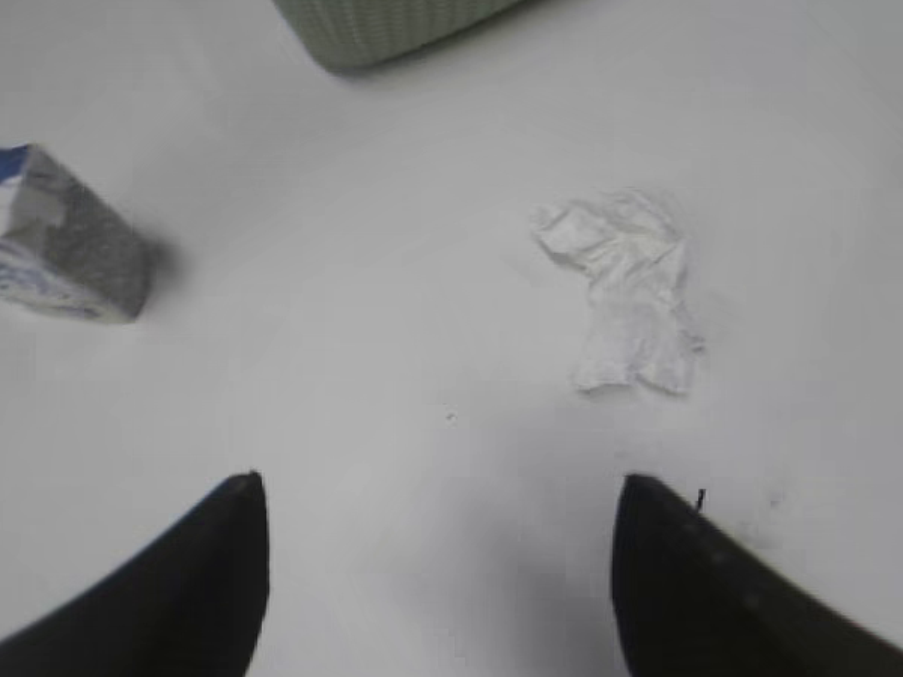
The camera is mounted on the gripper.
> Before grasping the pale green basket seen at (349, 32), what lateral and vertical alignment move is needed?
Shift 37 mm to the left and 79 mm up.
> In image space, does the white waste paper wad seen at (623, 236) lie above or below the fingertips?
In the frame, the white waste paper wad seen at (623, 236) is above the fingertips.
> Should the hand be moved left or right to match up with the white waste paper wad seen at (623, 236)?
Hmm, right.
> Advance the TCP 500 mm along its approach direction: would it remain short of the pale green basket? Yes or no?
no
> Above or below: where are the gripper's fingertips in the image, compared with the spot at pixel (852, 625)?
The gripper's fingertips appear above the spot at pixel (852, 625) in the image.
